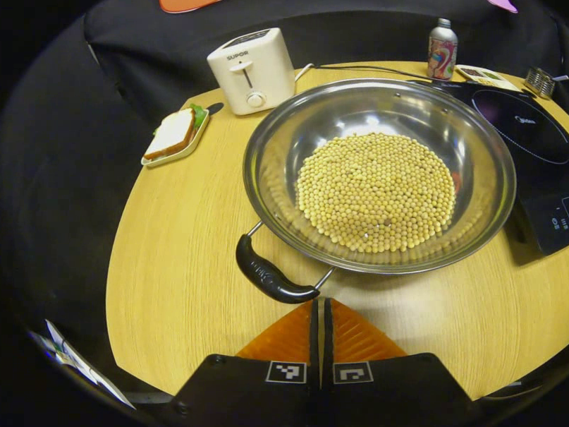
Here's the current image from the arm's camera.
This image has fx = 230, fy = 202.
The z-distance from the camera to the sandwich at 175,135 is 35.5 centimetres.
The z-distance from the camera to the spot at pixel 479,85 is 21.6 centimetres.
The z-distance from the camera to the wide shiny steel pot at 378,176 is 22.4 centimetres.
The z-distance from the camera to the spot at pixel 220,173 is 30.9 centimetres.
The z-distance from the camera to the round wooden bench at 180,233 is 27.0 centimetres.
